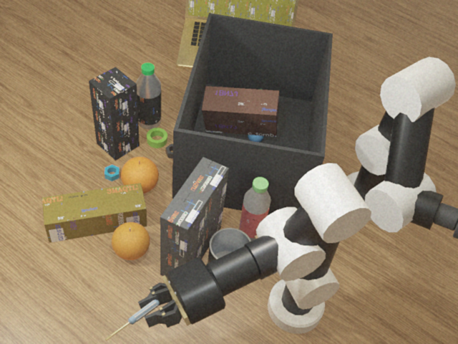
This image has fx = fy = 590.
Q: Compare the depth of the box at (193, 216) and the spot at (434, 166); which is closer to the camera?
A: The box at (193, 216)
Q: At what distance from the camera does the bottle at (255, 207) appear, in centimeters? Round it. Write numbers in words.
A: One hundred seventeen centimetres
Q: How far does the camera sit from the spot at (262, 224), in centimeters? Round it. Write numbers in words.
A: Ninety-seven centimetres
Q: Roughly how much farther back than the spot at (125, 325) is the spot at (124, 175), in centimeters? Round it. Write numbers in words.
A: Thirty-eight centimetres
